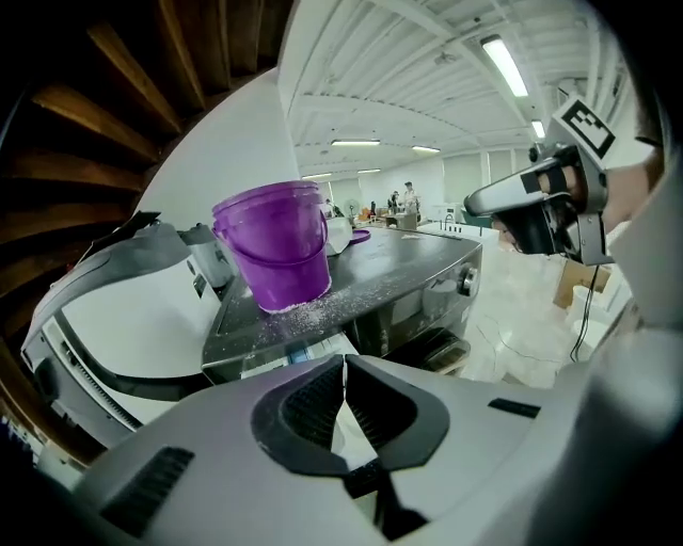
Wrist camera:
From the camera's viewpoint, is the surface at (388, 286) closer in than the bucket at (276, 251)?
no
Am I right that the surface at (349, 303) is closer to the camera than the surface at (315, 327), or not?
no
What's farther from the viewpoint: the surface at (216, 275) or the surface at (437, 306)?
surface at (216, 275)
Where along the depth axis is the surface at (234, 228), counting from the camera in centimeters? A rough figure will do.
17
